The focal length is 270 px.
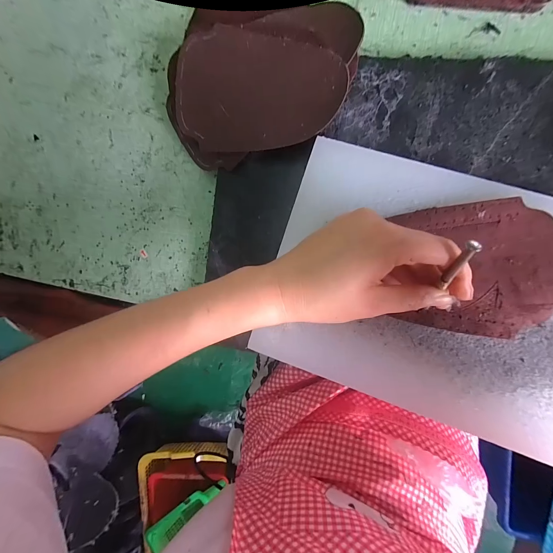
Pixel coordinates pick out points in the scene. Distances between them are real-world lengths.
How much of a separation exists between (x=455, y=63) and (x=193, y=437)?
126.6cm

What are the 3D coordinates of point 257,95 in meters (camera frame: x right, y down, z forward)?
(-0.018, -0.164, 0.243)

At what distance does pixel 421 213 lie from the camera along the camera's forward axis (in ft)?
0.712

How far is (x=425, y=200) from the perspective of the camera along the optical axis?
218 mm

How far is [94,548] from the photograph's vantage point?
83.5 centimetres

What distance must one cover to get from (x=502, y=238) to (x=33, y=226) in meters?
0.502

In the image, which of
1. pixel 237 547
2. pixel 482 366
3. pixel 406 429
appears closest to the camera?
pixel 237 547

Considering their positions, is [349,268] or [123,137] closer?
[349,268]

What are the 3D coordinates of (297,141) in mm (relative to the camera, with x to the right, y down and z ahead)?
(18, -120, 239)

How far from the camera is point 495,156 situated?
23.5 centimetres

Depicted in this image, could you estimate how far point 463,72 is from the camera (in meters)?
0.235

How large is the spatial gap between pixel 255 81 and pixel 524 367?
330 mm

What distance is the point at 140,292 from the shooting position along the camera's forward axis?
1.060 feet

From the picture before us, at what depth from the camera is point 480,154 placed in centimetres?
23.7

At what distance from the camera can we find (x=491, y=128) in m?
0.234

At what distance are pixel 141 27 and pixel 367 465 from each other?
548mm

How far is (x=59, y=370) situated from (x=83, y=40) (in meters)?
0.376

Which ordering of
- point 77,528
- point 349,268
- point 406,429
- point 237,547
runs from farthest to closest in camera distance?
point 77,528 > point 406,429 > point 237,547 > point 349,268

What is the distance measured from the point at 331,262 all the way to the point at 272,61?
0.201 metres

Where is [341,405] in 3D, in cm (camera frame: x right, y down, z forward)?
(8.1, 16.1, 33.5)

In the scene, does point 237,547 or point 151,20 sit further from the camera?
point 151,20

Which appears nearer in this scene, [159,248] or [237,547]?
[237,547]

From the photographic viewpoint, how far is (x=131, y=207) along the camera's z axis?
0.317 metres
